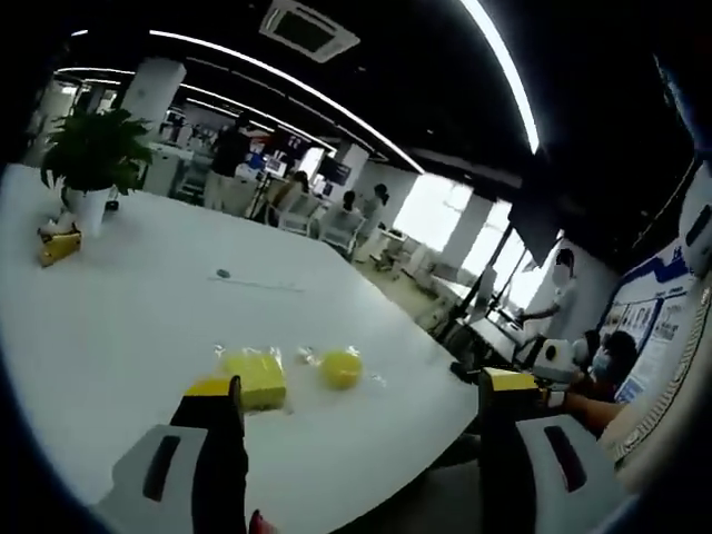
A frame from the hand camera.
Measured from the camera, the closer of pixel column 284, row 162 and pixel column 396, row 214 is pixel column 284, row 162.
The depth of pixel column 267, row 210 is 2.76m.
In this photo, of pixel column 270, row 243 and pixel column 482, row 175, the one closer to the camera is pixel column 270, row 243.
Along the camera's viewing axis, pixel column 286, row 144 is 3.02m out.
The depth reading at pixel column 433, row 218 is 5.45m.
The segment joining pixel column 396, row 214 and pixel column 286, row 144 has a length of 3.56m.
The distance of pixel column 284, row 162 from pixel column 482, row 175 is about 3.55m.
